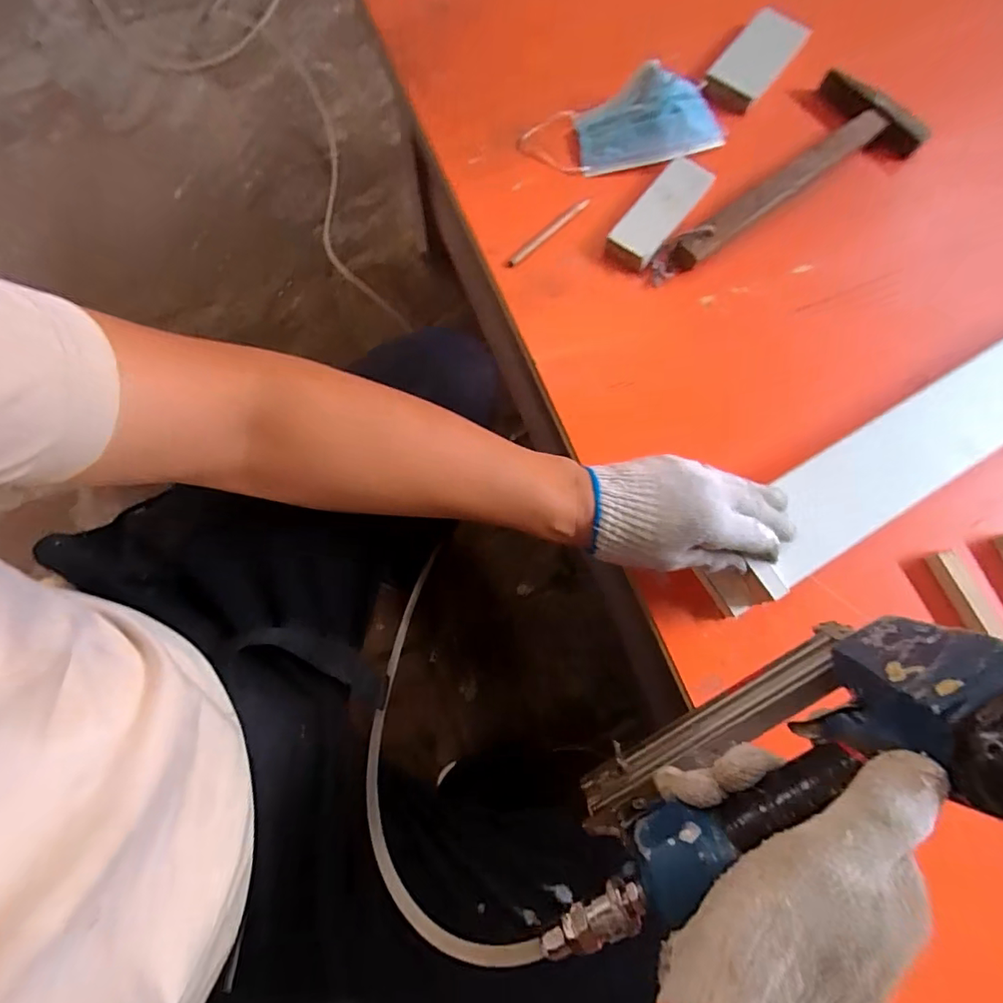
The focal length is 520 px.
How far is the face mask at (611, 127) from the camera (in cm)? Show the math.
Opposite edges: (551, 167), (696, 85)
Physical size across the line of sight ≈ 18.1 cm
Size in the image = √((696 - 551)² + (167 - 85)²) = 167 px
Distance = focal length · physical size / size in the image = 520 · 18.1 / 167 = 56.4 cm
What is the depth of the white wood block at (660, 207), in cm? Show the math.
Opposite edges: (699, 165), (616, 262)
Physical size across the line of sight ≈ 13.5 cm
Size in the image = √((699 - 616)² + (262 - 165)²) = 128 px
Distance = focal length · physical size / size in the image = 520 · 13.5 / 128 = 54.8 cm
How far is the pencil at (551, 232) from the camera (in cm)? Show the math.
Opposite edges: (507, 267), (587, 199)
Physical size across the line of sight ≈ 11.1 cm
Size in the image = √((587 - 507)² + (267 - 199)²) = 105 px
Distance = focal length · physical size / size in the image = 520 · 11.1 / 105 = 55.0 cm
